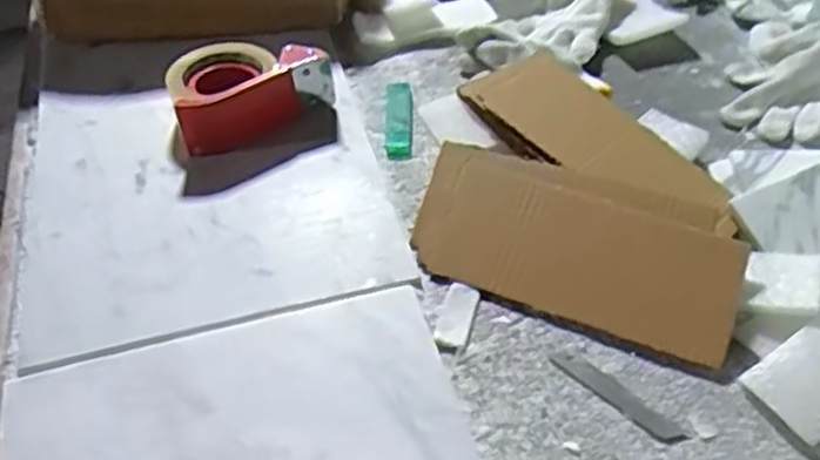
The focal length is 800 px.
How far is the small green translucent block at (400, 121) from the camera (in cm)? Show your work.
Endpoints: (400, 82), (397, 160)
True size ≈ 7.6 cm
Size in the image = √((400 − 397)² + (160 − 82)²) = 78 px
Distance = focal length × true size ÷ size in the image = 800 × 7.6 ÷ 78 = 77.9 cm
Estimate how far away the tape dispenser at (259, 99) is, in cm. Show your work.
Endpoints: (174, 111), (331, 65)
True size ≈ 15.8 cm
Size in the image = √((331 − 174)² + (111 − 65)²) = 164 px
Distance = focal length × true size ÷ size in the image = 800 × 15.8 ÷ 164 = 77.1 cm
